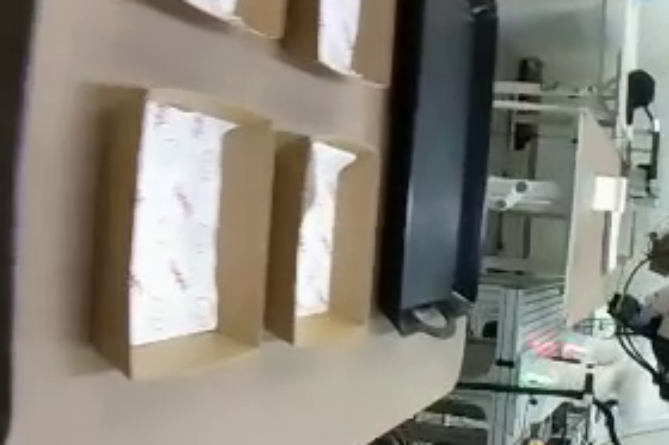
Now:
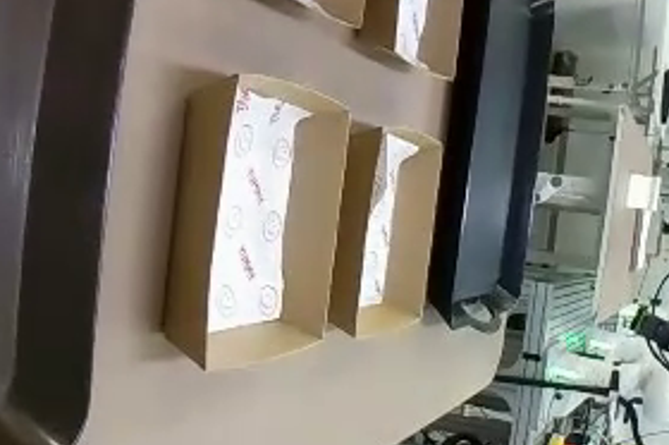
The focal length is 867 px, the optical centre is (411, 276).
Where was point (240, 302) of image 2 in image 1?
[172, 314]
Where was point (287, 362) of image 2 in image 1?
[224, 371]
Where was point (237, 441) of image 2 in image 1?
out of view
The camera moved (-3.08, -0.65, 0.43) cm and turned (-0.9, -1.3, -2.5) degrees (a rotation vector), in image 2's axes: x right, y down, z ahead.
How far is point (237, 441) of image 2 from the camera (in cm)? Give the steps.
In image 1: out of view, so can't triangulate
Depth by eye ≈ 49.8 cm
